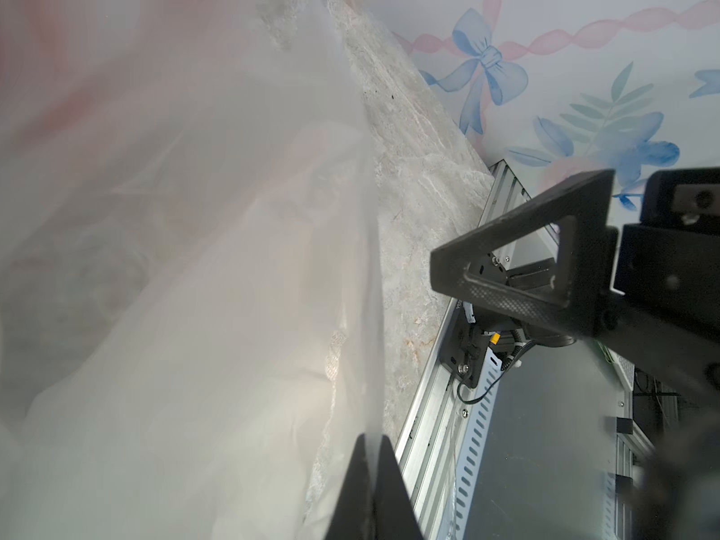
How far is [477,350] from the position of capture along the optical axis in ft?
1.28

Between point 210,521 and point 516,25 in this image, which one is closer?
point 210,521

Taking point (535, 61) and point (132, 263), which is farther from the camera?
point (535, 61)

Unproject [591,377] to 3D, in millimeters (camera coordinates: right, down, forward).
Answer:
(459, 199, 567)

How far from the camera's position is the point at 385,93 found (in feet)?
1.35

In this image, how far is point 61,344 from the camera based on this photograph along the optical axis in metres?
0.20

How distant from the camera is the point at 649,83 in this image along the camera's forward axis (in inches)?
15.56

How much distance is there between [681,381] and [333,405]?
0.24m

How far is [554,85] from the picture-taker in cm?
45.0

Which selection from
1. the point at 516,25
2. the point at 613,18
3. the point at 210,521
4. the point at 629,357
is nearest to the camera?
the point at 629,357

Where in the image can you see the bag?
(163, 281)

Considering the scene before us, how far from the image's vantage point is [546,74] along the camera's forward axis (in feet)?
1.46

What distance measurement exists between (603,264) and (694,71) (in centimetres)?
48.1

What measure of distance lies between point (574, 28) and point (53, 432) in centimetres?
65.1

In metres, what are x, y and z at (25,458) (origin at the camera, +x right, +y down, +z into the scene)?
(-0.190, 0.100, 0.182)

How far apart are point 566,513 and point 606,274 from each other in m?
0.51

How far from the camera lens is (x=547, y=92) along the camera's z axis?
461mm

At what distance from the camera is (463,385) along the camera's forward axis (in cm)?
37.5
